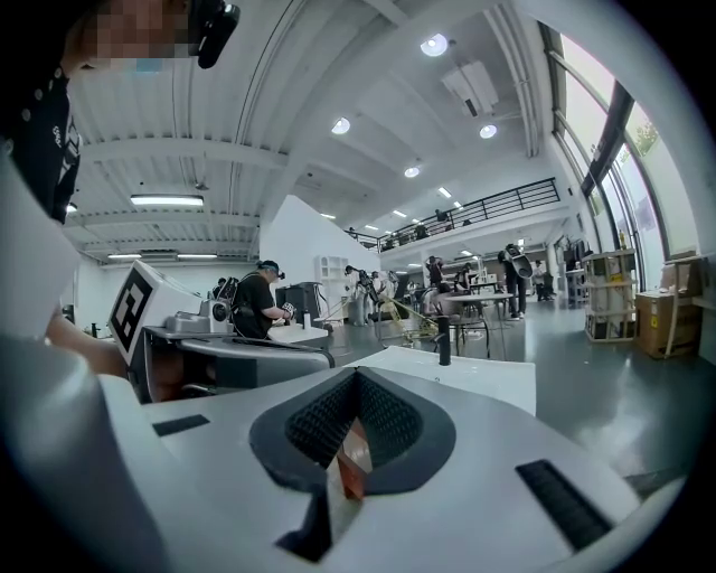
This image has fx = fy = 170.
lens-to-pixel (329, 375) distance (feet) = 0.3
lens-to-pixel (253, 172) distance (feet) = 6.4
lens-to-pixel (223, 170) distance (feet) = 5.6
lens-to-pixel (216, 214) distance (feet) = 9.0
